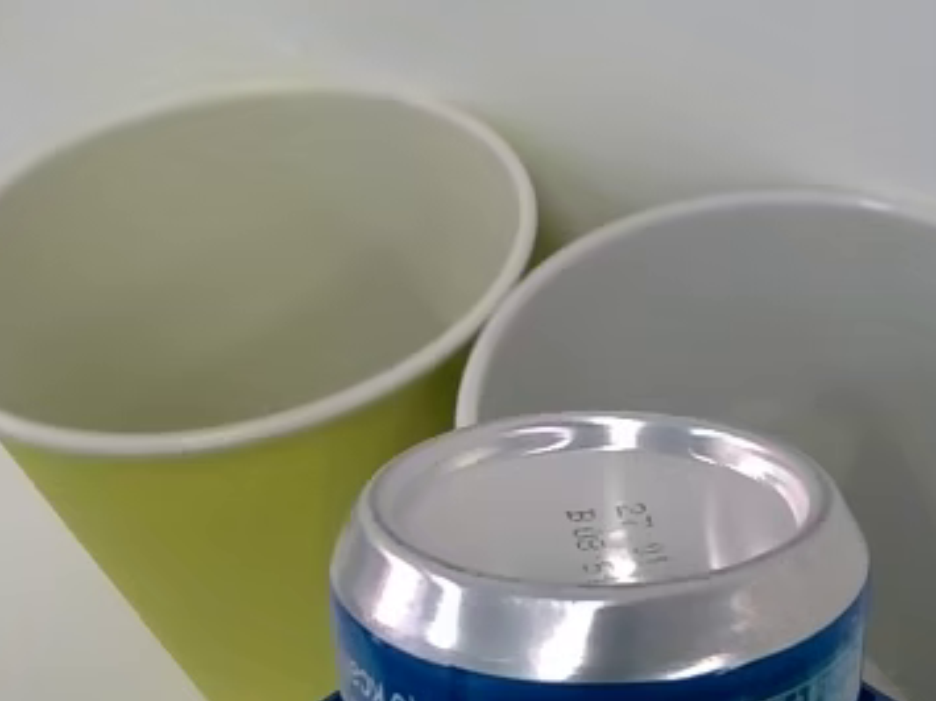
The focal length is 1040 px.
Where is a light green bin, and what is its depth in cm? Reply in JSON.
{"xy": [235, 354], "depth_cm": 44.5}
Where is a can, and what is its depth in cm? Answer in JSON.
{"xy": [607, 697], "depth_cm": 8.3}
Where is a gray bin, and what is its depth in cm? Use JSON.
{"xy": [852, 459], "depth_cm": 40.5}
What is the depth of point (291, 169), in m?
0.423
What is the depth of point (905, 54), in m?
0.323
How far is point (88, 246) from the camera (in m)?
0.388
